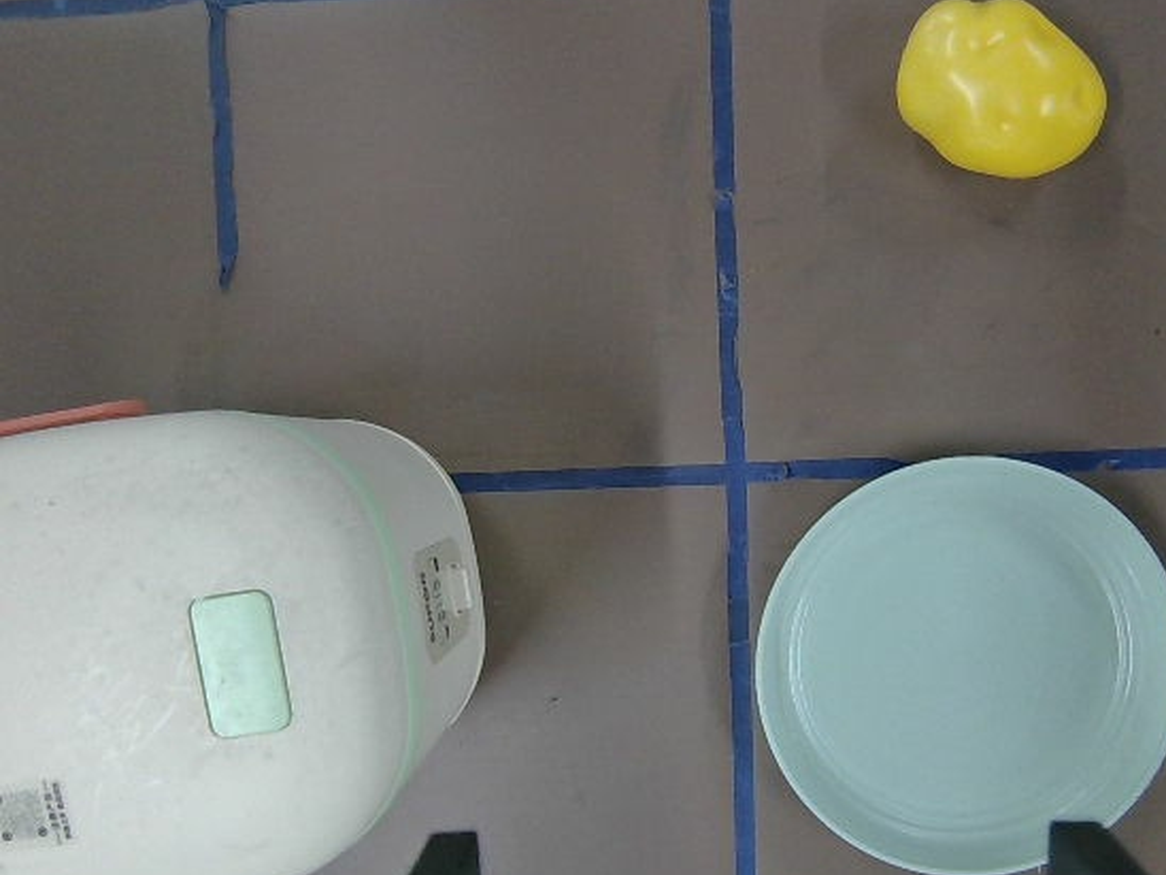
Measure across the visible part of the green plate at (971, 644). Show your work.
Real size ≈ 20.3 cm
Edge pixels: (783, 772), (1156, 558)
Apparent size = √((1156 − 783)² + (772 − 558)²) = 430 px
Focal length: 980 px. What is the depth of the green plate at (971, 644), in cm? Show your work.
Distance = focal length × real size ÷ apparent size = 980 × 20.3 ÷ 430 = 46.3 cm
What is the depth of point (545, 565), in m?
0.488
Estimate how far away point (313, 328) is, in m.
0.482
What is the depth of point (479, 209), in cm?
47.6
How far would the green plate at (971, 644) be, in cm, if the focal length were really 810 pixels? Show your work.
Distance = focal length × real size ÷ apparent size = 810 × 20.3 ÷ 430 = 38.2 cm
